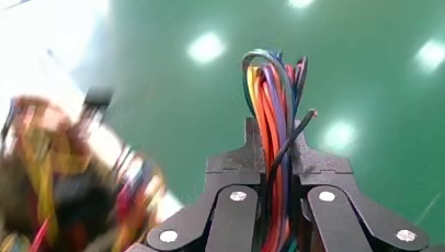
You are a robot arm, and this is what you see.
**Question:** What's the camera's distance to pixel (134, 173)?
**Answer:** 32.3 cm

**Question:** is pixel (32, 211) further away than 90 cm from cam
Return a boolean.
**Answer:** false

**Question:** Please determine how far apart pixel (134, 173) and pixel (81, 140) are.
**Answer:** 6.7 cm

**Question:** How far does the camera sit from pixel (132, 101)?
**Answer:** 178.7 cm

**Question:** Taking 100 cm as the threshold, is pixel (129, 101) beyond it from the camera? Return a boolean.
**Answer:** true

